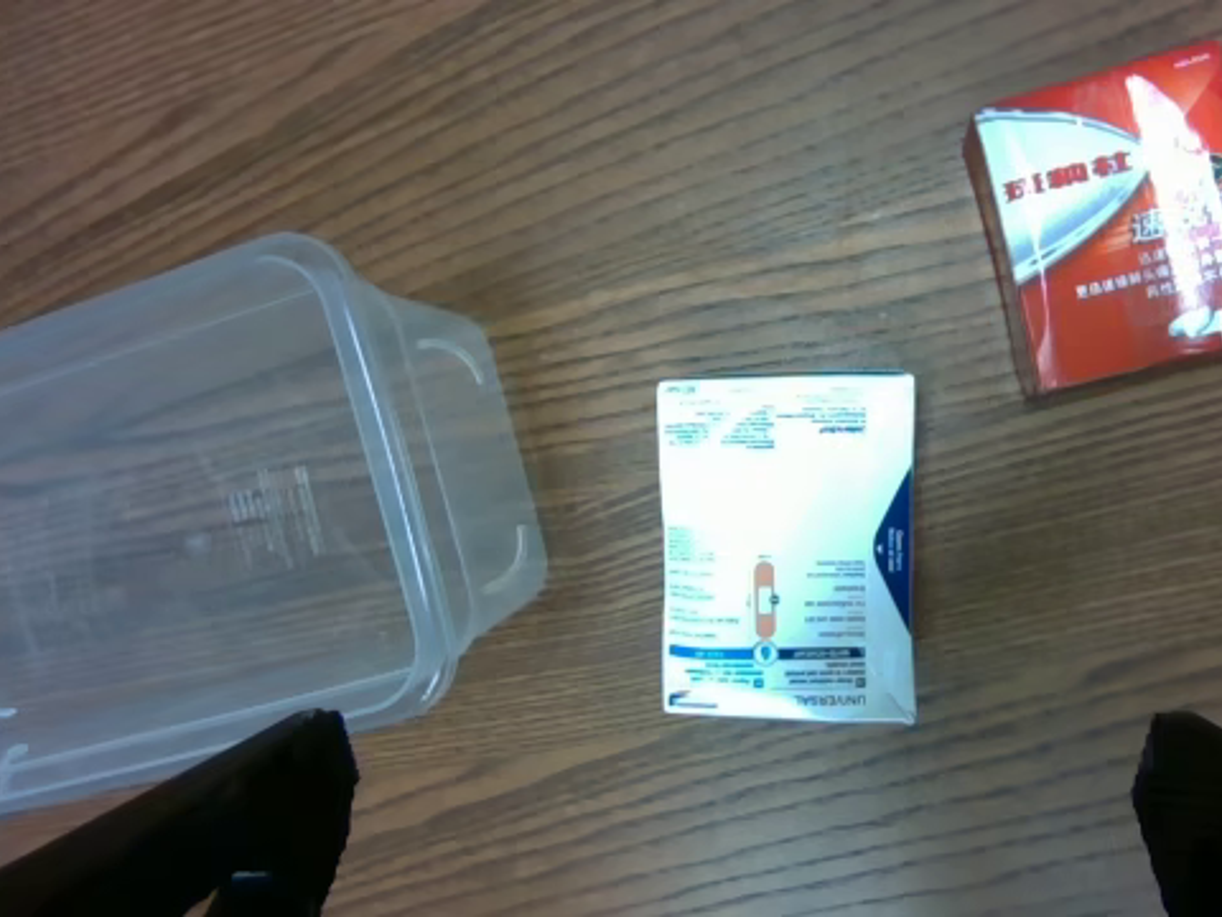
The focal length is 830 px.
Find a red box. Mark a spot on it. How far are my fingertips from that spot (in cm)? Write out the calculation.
Where the fingertips would meet: at (731, 758), depth ≈ 9.5 cm
Red box: at (1106, 154), depth ≈ 24.0 cm
Forward = object depth − fingertip depth = 24.0 − 9.5 = 14.5 cm
Right of the fingertips ≈ 10.9 cm
Down from the fingertips ≈ -12.3 cm
Total distance = √(forward² + right² + down²) = √(14.5² + 10.9² + (-12.3)²) = 21.9 cm
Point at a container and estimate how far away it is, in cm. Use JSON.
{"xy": [235, 543], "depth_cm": 33.6}
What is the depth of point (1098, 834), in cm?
28.0
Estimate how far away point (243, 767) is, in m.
0.077
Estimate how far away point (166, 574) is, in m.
0.344
